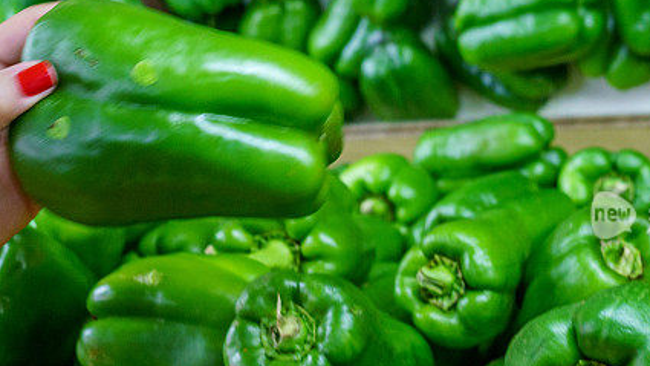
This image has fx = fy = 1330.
[request] If you measured the held green bell pepper at <179, 107> with a tape, what would you get along its longest side? A rough figure will do.
[reply] 0.13 m
[request] Would a ruler show the held green bell pepper at <179, 107> as wider than 0.14 m?
[reply] no
[request] Give me the range from the camera to the held green bell pepper at <179, 107>. A rough figure will do.
[reply] 0.54 m
